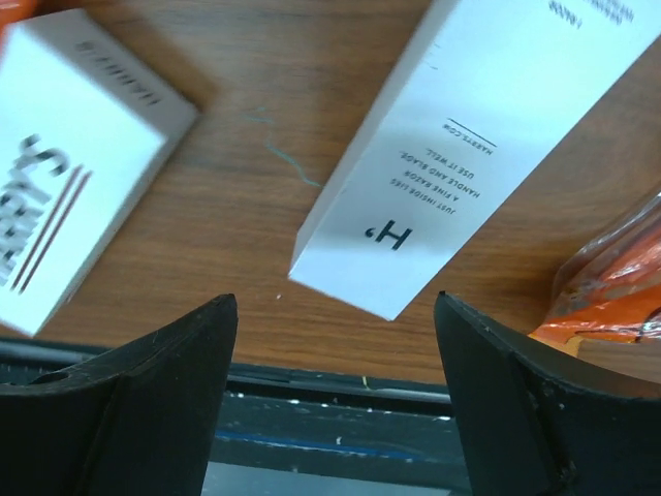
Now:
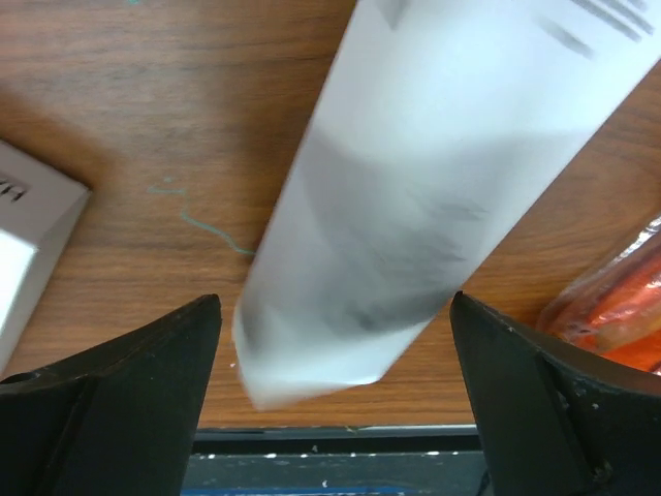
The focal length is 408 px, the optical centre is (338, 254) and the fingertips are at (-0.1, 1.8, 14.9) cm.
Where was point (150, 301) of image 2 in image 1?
[222, 222]
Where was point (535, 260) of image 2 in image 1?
[558, 218]
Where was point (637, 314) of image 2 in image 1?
[643, 276]
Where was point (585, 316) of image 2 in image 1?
[597, 274]
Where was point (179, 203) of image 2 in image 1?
[265, 131]
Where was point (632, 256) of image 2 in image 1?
[643, 221]
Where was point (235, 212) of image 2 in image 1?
[310, 144]
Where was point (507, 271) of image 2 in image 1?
[532, 226]
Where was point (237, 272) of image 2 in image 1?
[300, 201]
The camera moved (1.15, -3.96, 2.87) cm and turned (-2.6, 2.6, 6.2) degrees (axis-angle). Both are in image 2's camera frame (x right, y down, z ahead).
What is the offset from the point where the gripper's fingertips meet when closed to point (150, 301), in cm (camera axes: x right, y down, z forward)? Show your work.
Same point in image 1: (222, 222)
Lens distortion: small
Without the rotation = (222, 222) rotated by (2.6, -2.6, -6.2) degrees = (197, 217)
Disparity in y = 217 - 301 = -84 px
Pixels from centre = 217 - 254 = -37 px
Depth = (focal length * move down - pixels from centre * move ahead) / disparity = (408 * (-3.96) - (-37) * 2.87) / (-84) = (-1615.68 - (-106.19)) / (-84) = -1509.49 / (-84) = 18.0 cm
Right of the camera = (x - centre x) * depth / focal length = (150 - 338) * 18.0 / 408 = -8.3 cm
Down from the camera = (y - centre y) * depth / focal length = (301 - 254) * 18.0 / 408 = 2.1 cm
Offset = (right, down, depth) - fingertips = (-8.3, 2.1, 18.0) - (-0.1, 1.8, 14.9) = (-8.2, 0.3, 3.1) cm
If I closed now, would that point be between the fingertips? no
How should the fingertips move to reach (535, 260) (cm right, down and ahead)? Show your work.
Same point in image 1: (558, 218)
Lens distortion: small
Without the rotation = (558, 218) rotated by (2.6, -2.6, -6.2) degrees = (530, 178)
Disparity in y = 178 - 260 = -82 px
Pixels from centre = 178 - 254 = -76 px
Depth = (focal length * move down - pixels from centre * move ahead) / disparity = (408 * (-3.96) - (-76) * 2.87) / (-82) = (-1615.68 - (-218.12)) / (-82) = -1397.56 / (-82) = 17.0 cm
Right of the camera = (x - centre x) * depth / focal length = (535 - 338) * 17.0 / 408 = 8.2 cm
Down from the camera = (y - centre y) * depth / focal length = (260 - 254) * 17.0 / 408 = 0.2 cm
Offset = (right, down, depth) - fingertips = (8.2, 0.2, 17.0) - (-0.1, 1.8, 14.9) = (8.3, -1.6, 2.1) cm
If I closed now, would that point be between the fingertips? no
